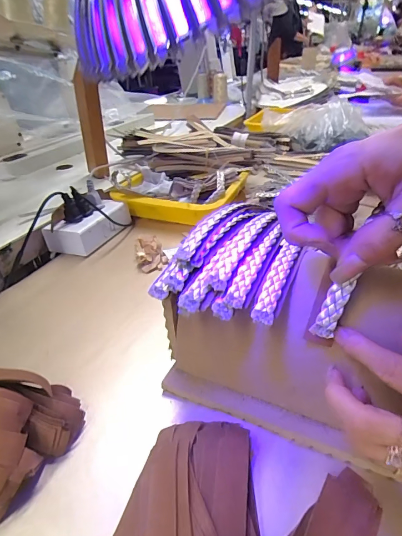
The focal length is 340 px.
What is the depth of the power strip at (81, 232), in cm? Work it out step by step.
Opposite edges: (48, 250), (129, 214)
True size ~ 13.6 cm
Size in pixels = sqrt((129 - 48)**2 + (250 - 214)**2) = 89 px
Distance = focal length * true size / size in pixels = 340 * 13.6 / 89 = 52.0 cm
